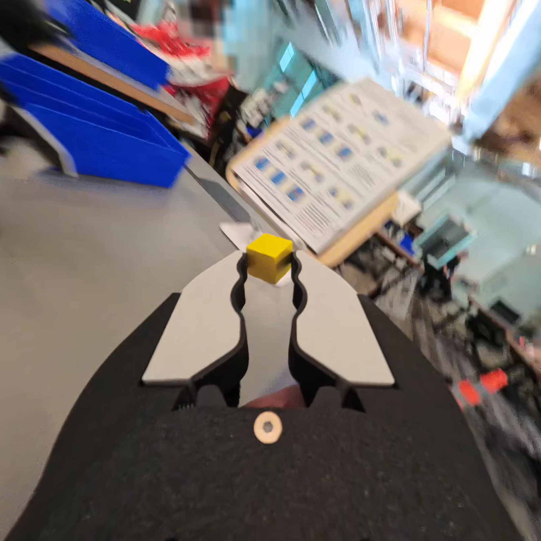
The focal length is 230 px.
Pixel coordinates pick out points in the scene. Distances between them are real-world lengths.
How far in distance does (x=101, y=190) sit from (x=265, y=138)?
0.36 meters

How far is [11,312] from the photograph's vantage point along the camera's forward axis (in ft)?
0.73

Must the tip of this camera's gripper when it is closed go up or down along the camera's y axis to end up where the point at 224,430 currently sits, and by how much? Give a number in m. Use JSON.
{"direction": "down", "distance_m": 0.044}

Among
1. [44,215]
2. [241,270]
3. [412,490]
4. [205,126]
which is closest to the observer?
[412,490]

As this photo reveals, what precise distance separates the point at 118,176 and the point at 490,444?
10.865ft

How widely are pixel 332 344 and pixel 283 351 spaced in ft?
1.14

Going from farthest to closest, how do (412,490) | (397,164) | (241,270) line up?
(397,164), (241,270), (412,490)

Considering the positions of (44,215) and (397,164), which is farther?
(397,164)

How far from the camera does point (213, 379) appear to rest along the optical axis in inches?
2.60

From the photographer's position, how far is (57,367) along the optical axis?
214 millimetres

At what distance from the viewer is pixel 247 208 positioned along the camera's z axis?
0.81 metres

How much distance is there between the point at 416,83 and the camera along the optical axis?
4.10m

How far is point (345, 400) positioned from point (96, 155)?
21.54 inches

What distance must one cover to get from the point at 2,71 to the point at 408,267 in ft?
6.44

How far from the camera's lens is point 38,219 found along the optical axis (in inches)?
12.23

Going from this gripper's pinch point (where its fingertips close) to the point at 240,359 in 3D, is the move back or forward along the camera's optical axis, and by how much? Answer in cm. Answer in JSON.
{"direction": "back", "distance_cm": 7.2}

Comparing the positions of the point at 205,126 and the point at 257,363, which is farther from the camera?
the point at 205,126

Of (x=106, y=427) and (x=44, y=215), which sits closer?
(x=106, y=427)

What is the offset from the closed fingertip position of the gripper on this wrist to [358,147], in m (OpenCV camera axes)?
(0.193, -0.260, 0.354)

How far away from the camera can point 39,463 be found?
16.9cm

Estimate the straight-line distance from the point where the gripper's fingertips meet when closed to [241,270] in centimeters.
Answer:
3.5

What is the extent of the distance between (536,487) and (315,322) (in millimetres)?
3488

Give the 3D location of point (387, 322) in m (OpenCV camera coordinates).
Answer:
(0.042, 0.018, 0.081)

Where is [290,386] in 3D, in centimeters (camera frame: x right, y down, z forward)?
(2.8, 16.5, 32.2)

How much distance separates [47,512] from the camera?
0.135ft

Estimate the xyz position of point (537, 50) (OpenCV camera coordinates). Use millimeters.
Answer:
(2291, -1885, 1946)

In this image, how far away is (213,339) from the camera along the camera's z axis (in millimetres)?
74
